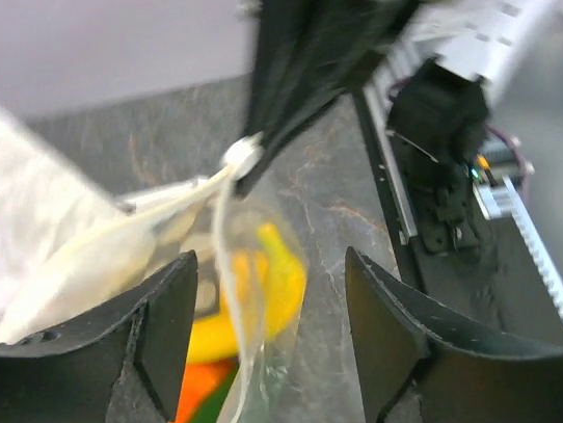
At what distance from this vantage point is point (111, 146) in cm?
61.0

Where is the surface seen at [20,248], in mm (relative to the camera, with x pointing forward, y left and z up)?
(195, 127, -18)

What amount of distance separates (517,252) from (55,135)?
66.8 centimetres

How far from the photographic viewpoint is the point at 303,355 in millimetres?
399

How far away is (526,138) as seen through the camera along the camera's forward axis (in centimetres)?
49.4

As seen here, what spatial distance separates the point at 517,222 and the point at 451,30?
1.141 ft

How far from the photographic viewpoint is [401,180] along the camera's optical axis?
489mm

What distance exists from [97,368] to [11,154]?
161 millimetres

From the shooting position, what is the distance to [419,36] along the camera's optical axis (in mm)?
629

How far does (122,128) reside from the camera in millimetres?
626

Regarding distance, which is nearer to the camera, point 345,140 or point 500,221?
point 500,221

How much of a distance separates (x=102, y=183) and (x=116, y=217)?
1.155 feet

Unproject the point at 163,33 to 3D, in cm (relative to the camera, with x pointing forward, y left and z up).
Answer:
(61.7, 18.1, 27.3)

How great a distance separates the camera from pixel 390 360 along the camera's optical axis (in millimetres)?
91

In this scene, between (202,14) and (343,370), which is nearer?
(343,370)

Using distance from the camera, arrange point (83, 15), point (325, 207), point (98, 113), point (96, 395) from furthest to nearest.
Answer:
1. point (98, 113)
2. point (83, 15)
3. point (325, 207)
4. point (96, 395)

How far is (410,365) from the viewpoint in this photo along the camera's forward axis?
3.03 inches

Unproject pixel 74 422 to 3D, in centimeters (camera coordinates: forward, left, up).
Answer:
(6.0, 3.1, -3.2)

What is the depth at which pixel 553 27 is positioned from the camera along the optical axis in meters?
0.591

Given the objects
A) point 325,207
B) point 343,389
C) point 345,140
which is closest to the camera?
point 343,389

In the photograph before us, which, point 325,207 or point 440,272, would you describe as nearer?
point 440,272

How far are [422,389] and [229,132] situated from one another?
1.771 feet

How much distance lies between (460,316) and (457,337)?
0.017 m
